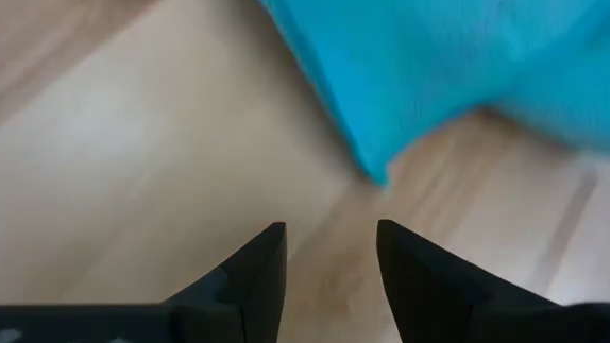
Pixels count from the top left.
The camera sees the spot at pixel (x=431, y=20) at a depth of one hundred thirteen millimetres.
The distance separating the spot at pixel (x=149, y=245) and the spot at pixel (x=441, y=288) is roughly eighty millimetres.
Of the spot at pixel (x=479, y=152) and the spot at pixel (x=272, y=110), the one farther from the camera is the spot at pixel (x=479, y=152).
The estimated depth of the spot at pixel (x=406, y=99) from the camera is one hundred twenty-two millimetres.
